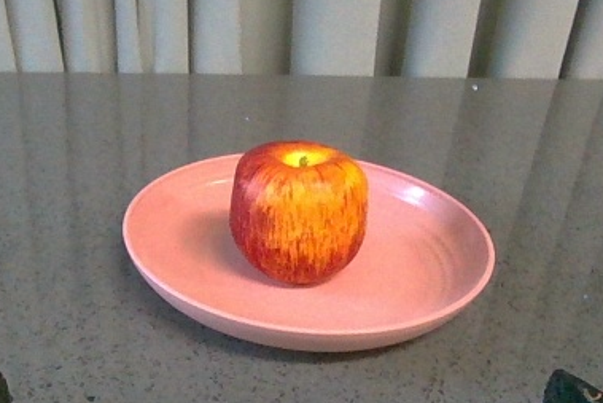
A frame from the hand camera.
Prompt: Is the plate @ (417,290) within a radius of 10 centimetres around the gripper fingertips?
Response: No

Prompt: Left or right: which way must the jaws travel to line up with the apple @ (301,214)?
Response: Right

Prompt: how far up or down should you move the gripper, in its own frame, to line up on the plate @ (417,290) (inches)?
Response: Down by 4.5 inches

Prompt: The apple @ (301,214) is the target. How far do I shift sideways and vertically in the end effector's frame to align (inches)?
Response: Right by 1.3 inches, down by 2.6 inches

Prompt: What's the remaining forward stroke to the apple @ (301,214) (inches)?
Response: 7.4 inches

